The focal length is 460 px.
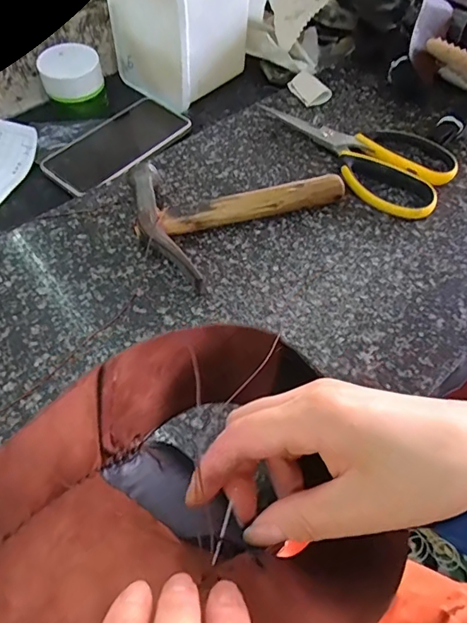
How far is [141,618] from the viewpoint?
166 millimetres

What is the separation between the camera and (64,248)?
1.355ft

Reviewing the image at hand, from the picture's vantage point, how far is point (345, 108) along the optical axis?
1.705ft

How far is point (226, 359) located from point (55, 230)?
0.753ft

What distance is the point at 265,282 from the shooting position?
392mm

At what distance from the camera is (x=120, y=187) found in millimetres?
455

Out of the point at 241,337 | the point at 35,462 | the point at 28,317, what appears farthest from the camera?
the point at 28,317

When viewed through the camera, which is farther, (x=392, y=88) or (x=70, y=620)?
(x=392, y=88)

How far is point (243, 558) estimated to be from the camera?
20.8cm

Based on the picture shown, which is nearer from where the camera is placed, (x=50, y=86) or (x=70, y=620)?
(x=70, y=620)

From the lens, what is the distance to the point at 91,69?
494mm

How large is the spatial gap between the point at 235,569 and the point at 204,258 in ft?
0.861

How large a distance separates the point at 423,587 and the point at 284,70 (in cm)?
57.4

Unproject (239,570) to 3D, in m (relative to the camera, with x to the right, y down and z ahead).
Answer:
(0.003, 0.114, 0.201)

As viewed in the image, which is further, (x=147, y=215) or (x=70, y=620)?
(x=147, y=215)

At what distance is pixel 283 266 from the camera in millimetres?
403

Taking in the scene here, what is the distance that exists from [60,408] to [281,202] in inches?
11.08

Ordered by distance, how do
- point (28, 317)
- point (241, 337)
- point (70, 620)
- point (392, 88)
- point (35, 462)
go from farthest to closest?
point (392, 88) → point (28, 317) → point (241, 337) → point (35, 462) → point (70, 620)

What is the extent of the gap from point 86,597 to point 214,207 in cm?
30.8

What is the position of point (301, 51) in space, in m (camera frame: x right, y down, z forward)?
(0.083, -0.315, 0.555)

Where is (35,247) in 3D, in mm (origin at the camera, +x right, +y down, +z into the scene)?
(-179, -57, 413)

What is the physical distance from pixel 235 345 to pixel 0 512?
6.02 inches

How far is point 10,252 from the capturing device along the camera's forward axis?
0.410 metres
